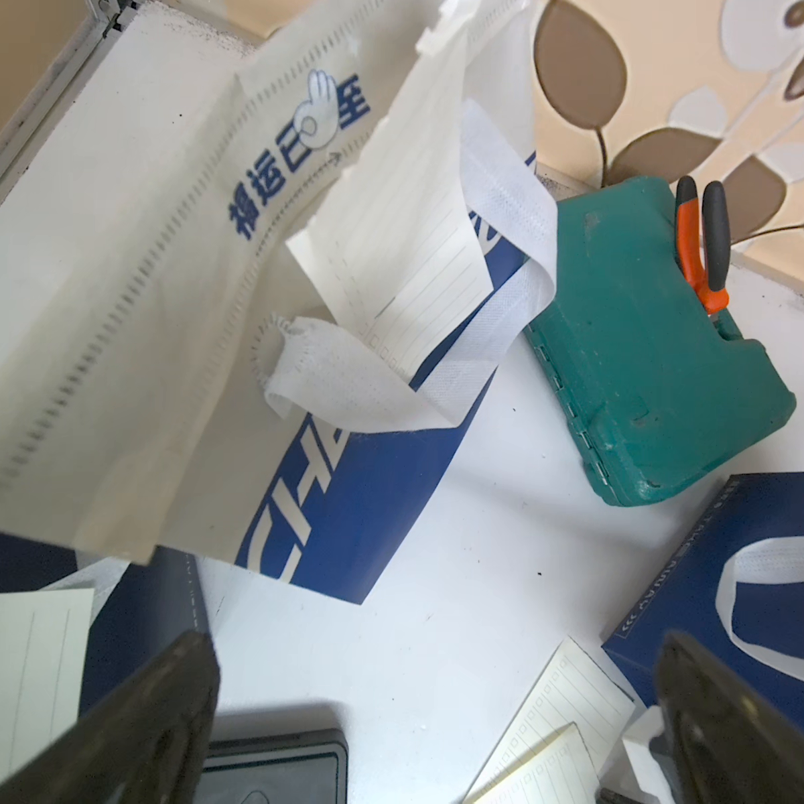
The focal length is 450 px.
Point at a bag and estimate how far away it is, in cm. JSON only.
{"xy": [118, 445], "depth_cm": 8.3}
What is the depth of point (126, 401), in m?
0.083
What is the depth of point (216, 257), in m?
0.098
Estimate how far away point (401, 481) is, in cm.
23.0
